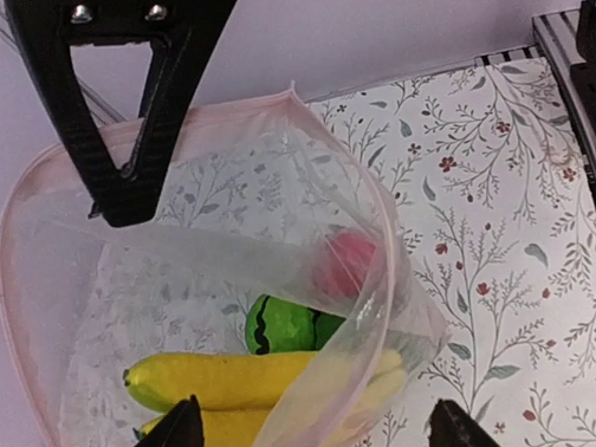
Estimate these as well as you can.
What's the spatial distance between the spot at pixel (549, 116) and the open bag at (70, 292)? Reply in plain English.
It's about 72.8 centimetres.

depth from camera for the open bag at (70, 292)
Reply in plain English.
I'd say 59.7 centimetres.

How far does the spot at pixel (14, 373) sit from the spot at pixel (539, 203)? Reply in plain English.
It's about 71.4 centimetres.

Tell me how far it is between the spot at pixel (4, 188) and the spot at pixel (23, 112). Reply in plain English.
Somewhere around 13.4 centimetres.

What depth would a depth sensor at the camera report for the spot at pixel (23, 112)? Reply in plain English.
About 55.0 centimetres from the camera.

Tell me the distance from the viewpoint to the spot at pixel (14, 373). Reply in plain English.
About 47.9 centimetres from the camera.

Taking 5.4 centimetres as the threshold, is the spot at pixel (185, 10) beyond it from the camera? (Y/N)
Y.

